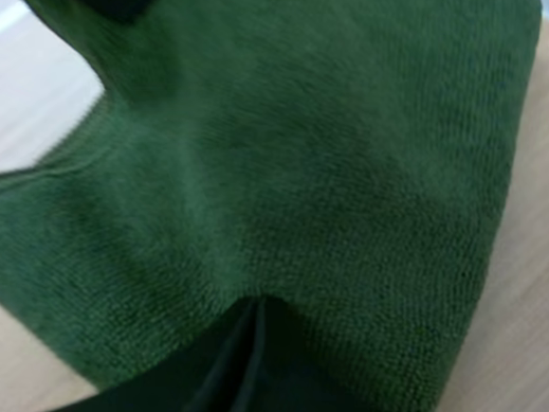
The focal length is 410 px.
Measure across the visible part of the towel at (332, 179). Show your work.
True span ≈ 16.8 cm
Opposite edges: (73, 132), (502, 210)
Apparent span = sqrt((502 - 73)^2 + (210 - 132)^2) = 436 px
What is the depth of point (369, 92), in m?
0.14
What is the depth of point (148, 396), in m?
0.06
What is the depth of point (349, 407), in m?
0.06
